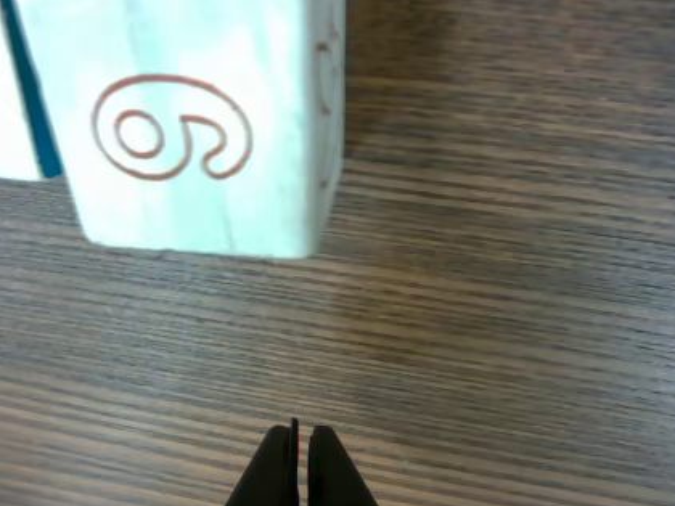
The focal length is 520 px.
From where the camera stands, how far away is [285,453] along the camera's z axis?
79mm

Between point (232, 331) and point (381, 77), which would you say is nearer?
point (381, 77)

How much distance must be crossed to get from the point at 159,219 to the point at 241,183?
1.1 cm

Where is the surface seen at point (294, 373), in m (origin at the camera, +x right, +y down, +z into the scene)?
(-0.009, 0.026, 0.111)

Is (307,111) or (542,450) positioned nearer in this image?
(307,111)

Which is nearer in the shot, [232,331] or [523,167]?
[523,167]

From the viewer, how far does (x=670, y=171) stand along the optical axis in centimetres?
7.9

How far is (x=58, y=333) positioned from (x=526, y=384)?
101mm

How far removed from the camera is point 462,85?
0.08 m

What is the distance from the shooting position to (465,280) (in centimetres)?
9.3

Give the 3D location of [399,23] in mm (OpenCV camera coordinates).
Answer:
(8, -32, 72)

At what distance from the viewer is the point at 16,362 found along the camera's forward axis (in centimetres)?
12.0

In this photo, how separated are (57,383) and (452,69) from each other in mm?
114

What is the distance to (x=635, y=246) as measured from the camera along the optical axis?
0.283ft

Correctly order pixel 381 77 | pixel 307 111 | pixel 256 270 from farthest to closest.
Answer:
pixel 256 270, pixel 381 77, pixel 307 111

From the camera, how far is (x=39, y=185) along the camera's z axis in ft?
0.30

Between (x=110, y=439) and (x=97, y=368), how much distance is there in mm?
26

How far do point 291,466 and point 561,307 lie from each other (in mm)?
54

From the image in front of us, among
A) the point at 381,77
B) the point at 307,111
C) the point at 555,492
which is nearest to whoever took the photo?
the point at 307,111

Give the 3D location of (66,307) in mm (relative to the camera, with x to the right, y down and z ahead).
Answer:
(-59, 12, 109)

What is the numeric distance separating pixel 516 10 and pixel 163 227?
5.3cm

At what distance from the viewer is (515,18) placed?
71 mm

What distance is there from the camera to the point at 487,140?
0.262 ft
